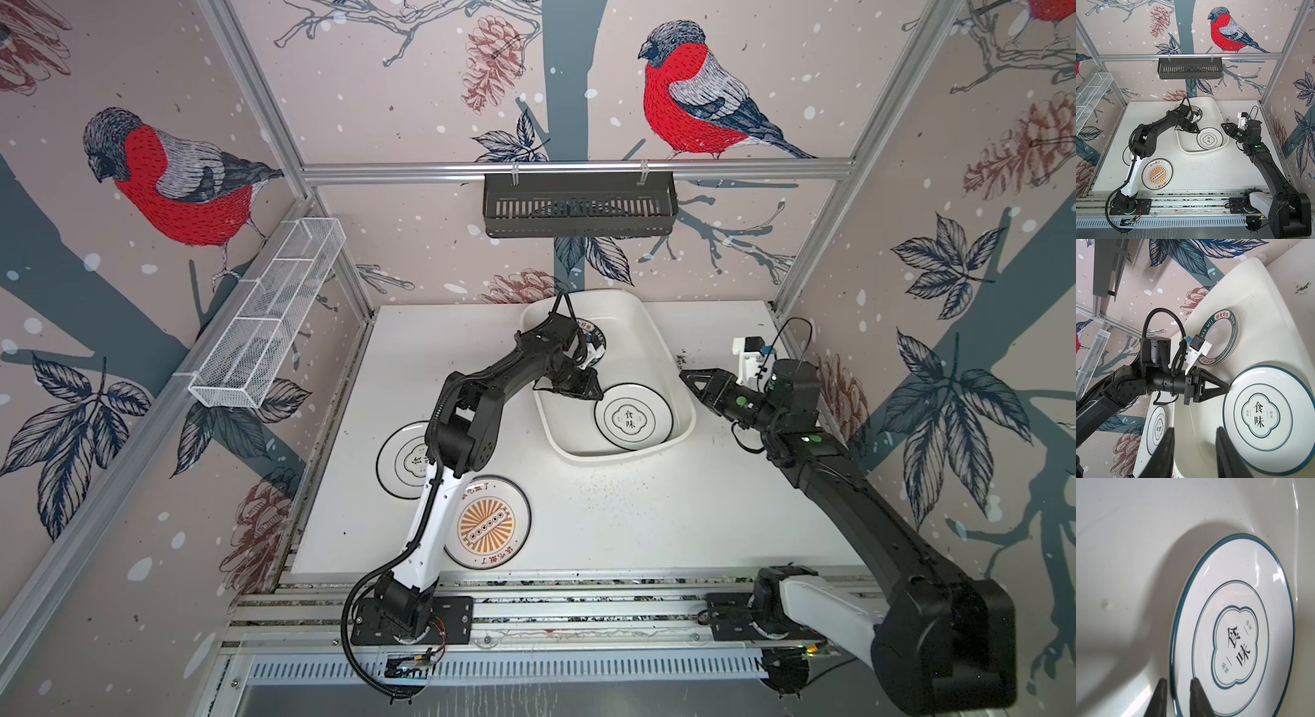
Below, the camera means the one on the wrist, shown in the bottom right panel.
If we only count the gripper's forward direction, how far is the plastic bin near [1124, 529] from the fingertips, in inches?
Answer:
1.5
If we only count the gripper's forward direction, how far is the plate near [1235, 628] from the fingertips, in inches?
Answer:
2.3
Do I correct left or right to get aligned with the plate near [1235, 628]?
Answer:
right
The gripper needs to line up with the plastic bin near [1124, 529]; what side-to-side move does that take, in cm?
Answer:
3.0 left
